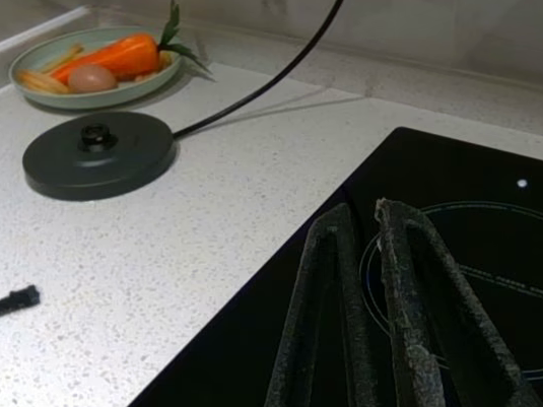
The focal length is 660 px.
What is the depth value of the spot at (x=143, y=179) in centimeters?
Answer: Maybe 61.0 centimetres.
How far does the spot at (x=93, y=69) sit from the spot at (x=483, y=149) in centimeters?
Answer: They're about 42.0 centimetres apart.
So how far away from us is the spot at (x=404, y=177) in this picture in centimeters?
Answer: It's 57.6 centimetres away.
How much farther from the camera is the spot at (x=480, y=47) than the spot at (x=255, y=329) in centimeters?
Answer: About 18.6 centimetres.
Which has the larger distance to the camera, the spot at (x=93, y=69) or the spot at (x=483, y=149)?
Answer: My answer is the spot at (x=93, y=69).
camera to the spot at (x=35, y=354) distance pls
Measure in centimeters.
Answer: The spot at (x=35, y=354) sits about 45.0 centimetres away.
